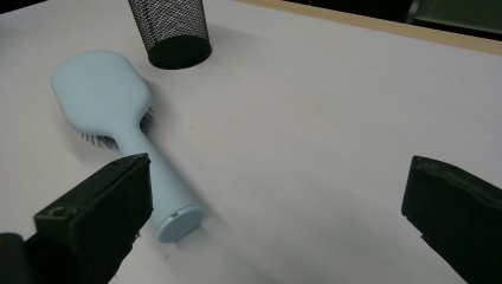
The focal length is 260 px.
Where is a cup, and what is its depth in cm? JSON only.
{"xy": [173, 31], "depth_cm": 29.1}
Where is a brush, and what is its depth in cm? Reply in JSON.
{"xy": [115, 116], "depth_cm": 20.8}
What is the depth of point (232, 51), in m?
0.337
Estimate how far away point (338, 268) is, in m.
0.150
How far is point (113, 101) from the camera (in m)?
0.216
